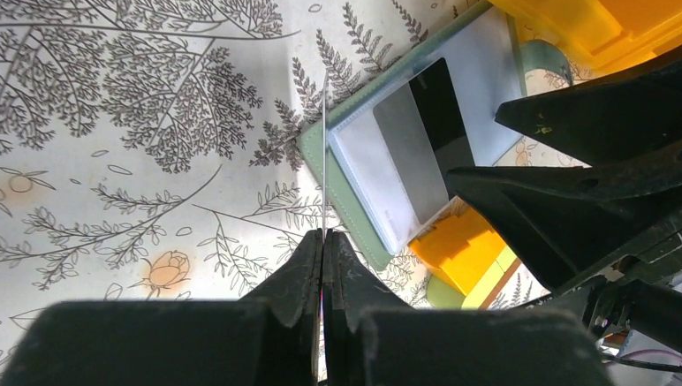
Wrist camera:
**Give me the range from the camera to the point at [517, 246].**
195 mm

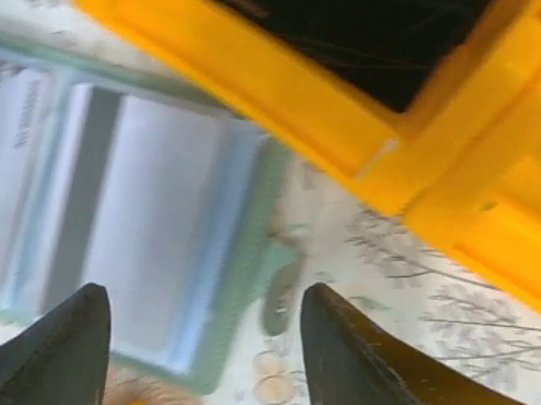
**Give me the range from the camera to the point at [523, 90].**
145 mm

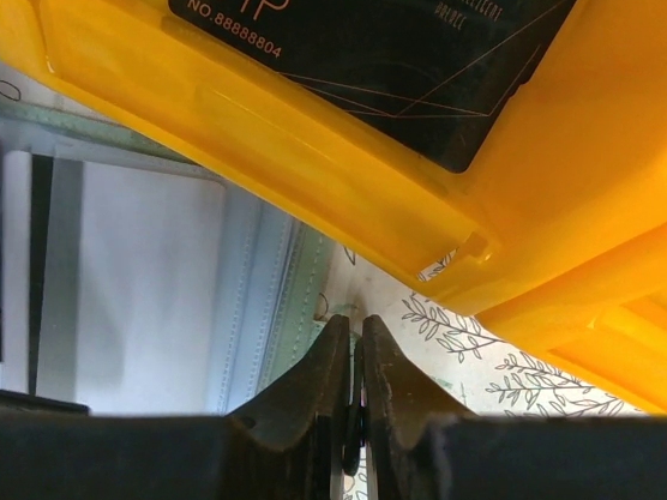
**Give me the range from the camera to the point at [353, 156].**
100 mm

